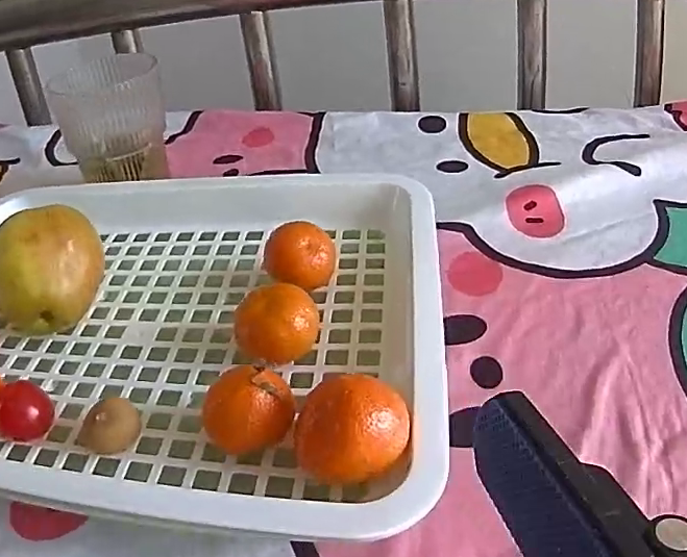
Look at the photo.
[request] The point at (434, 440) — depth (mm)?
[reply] 241 millimetres
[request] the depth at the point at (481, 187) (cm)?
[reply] 45 centimetres
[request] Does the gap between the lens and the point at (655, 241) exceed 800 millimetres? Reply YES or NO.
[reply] NO
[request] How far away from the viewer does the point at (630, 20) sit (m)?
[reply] 1.45 metres
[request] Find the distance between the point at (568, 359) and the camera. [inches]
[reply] 12 inches
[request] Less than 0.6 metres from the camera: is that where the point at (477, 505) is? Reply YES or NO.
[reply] YES
